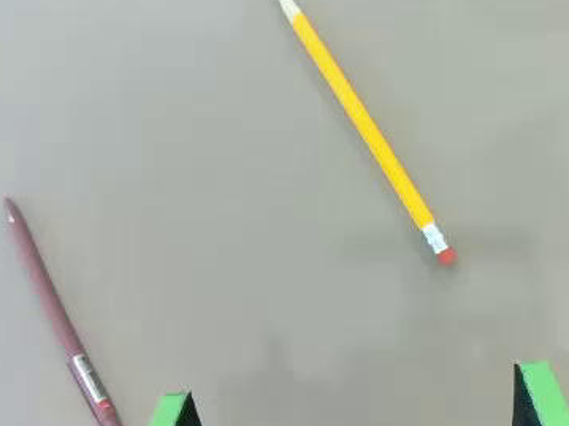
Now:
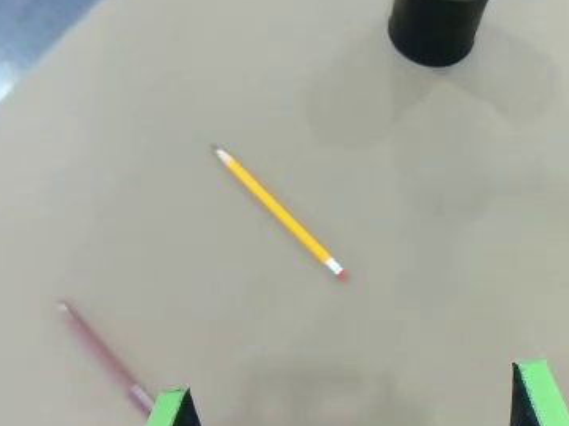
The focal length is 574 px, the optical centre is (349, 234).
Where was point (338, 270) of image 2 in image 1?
[440, 245]
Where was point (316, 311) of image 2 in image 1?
[387, 311]
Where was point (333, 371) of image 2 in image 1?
[391, 421]
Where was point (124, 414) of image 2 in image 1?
[64, 391]
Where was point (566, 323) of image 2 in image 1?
out of view
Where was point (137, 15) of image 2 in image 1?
out of view
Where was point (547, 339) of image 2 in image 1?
out of view
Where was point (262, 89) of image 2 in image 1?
out of view
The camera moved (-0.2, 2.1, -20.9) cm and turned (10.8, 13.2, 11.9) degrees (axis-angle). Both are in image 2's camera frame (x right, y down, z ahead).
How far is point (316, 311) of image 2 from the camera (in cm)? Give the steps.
Same point in image 1: (387, 311)
Lens distortion: small
Without the rotation = (387, 311) rotated by (-10.8, -13.2, -11.9) degrees = (281, 430)
Shift in y = 430 - 311 = 119 px
Pixels from centre = 430 - 234 = 196 px
Depth = (focal length · move down - pixels from centre · move ahead) / shift = (574 · 2.1 - 196 · (-20.9)) / 119 = (1205.4 - (-4096.4)) / 119 = 5301.8 / 119 = 44.6 cm
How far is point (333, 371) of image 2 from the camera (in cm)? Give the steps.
Same point in image 1: (391, 421)
Lens distortion: too large to triangulate
Depth by eye ≈ 43.3 cm
